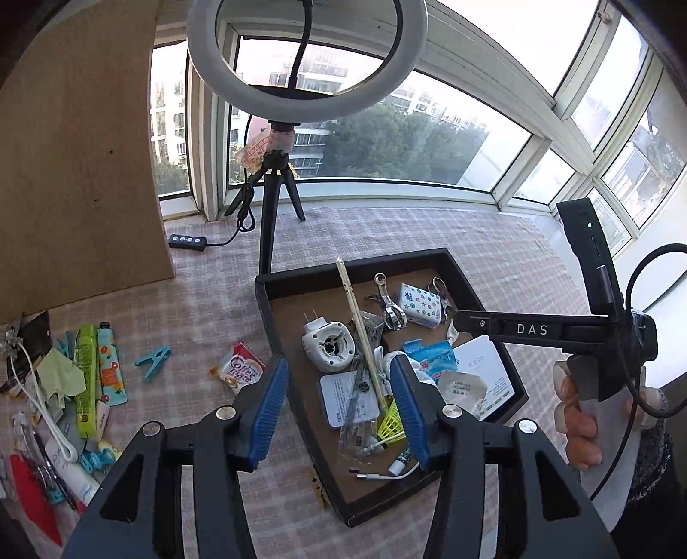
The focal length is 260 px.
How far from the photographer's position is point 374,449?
0.871 feet

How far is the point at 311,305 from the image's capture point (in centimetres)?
36.1

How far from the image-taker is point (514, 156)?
618mm

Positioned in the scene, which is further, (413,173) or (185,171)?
(413,173)

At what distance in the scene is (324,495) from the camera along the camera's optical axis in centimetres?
22.3

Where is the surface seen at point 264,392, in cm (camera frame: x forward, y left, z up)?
(8.7, 2.7, -3.7)

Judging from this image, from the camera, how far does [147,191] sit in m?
0.225

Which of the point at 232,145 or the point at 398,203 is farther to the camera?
the point at 398,203

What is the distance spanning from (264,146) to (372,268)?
0.229 metres

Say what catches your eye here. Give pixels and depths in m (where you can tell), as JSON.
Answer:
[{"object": "black tray", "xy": [302, 277], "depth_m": 0.339}, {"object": "black tripod", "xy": [275, 206], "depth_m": 0.312}, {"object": "wooden board", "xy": [77, 172]}, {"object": "Coffee mate sachet", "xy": [238, 370], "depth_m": 0.280}, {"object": "teal clip", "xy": [156, 360], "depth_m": 0.246}]

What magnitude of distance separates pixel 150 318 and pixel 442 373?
39.2cm

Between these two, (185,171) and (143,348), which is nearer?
(143,348)

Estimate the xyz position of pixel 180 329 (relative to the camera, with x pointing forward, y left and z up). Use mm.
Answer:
(285, 201, -49)

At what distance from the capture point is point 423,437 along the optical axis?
0.068 metres

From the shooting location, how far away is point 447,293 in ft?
1.499

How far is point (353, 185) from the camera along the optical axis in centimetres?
53.0

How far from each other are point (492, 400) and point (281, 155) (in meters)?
0.435

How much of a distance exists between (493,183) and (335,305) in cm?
71.0
